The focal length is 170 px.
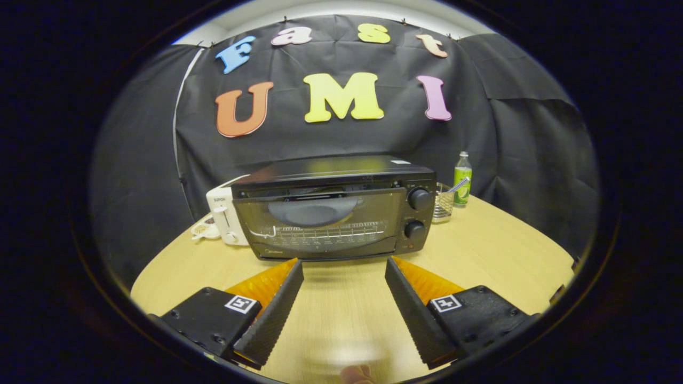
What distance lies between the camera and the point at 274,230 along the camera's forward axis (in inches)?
8.64

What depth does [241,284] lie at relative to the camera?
0.09 metres

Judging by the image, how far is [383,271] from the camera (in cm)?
25.6

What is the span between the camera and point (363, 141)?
2.188ft

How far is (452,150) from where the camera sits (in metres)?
0.72

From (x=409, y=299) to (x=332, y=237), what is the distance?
0.512ft

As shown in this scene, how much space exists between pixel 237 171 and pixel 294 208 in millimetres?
626

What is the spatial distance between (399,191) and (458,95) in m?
0.96

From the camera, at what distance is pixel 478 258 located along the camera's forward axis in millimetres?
243

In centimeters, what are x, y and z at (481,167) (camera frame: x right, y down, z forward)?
(76.6, -20.8, 75.4)

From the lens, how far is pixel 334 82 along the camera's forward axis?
614 mm

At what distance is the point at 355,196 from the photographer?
21.1 cm

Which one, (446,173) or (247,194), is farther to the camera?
(446,173)

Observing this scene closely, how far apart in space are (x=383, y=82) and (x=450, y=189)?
644 millimetres

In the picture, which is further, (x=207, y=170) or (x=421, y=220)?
(x=207, y=170)

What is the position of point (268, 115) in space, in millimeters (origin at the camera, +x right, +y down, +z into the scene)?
(-329, -410, 613)

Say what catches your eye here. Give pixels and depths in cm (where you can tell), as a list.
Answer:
- bottle (463, 191): 46.4 cm
- wooden table (496, 256)
- toaster oven (334, 208): 20.7 cm
- white toaster (227, 216): 30.4 cm
- wire basket (442, 202)

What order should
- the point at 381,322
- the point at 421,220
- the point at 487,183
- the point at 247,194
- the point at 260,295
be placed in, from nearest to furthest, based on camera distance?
1. the point at 260,295
2. the point at 381,322
3. the point at 247,194
4. the point at 421,220
5. the point at 487,183
